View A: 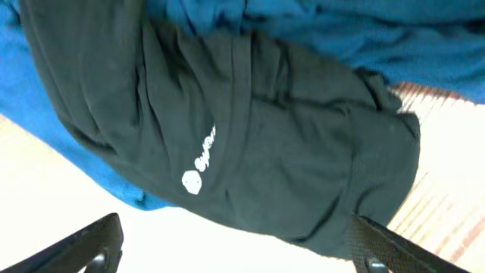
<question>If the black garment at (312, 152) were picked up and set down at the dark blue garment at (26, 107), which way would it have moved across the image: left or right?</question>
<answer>Left</answer>
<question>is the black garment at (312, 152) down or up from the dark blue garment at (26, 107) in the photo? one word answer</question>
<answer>Down</answer>
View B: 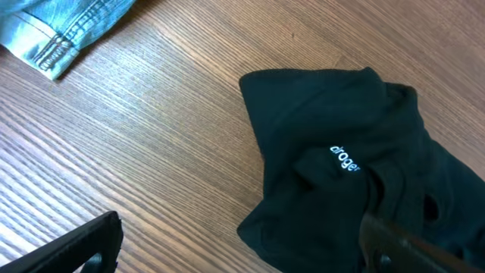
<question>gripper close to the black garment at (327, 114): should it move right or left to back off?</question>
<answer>Left</answer>
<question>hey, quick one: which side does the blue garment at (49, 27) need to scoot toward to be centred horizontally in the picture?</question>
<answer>Right</answer>
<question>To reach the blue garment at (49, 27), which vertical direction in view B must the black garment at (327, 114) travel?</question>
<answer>Up</answer>
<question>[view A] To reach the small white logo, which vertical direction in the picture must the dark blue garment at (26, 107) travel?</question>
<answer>Down</answer>
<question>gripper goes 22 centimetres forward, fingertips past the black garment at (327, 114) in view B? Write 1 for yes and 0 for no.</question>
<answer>1</answer>
